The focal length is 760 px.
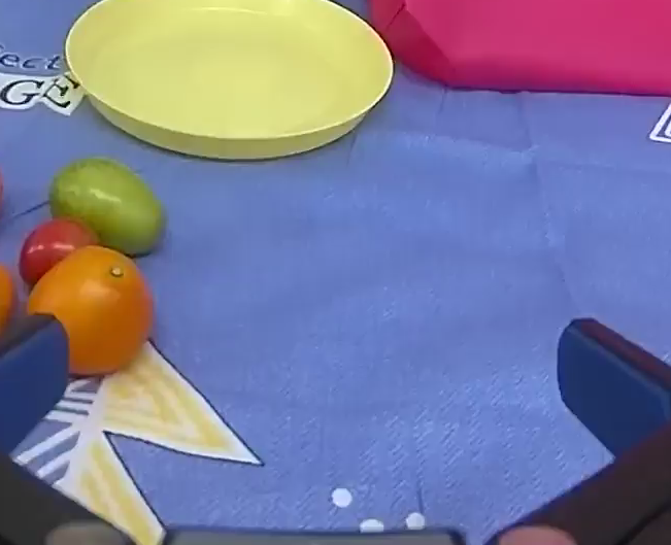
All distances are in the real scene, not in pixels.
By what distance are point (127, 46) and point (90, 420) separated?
0.272m

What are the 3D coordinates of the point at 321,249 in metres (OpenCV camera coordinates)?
(-0.006, -0.009, 0.321)

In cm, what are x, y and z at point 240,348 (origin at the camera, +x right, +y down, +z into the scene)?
(-3.3, 2.7, 26.8)

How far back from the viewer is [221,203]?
33.7cm

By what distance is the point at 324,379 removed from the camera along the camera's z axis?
262 mm

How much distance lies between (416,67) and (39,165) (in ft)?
0.752

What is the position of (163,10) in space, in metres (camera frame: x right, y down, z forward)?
(-0.109, -0.164, 0.457)

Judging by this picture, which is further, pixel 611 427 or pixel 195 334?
pixel 195 334

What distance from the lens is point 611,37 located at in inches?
17.71

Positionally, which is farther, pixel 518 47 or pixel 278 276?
pixel 518 47

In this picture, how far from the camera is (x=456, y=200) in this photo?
0.362 meters

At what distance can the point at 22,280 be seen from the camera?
0.920 ft

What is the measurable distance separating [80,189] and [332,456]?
0.141 metres

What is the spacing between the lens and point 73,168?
29.2 centimetres

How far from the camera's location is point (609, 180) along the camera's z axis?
0.387 m

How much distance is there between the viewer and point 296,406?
0.249 m

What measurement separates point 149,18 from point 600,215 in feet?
0.962

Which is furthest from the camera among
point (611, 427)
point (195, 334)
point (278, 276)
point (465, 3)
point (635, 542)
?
point (465, 3)

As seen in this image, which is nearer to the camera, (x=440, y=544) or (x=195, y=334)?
(x=440, y=544)

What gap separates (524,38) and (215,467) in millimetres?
323

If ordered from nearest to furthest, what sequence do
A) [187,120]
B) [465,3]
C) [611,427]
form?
[611,427]
[187,120]
[465,3]

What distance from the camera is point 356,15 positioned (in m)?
0.459

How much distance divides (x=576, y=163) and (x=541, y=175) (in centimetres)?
2.9
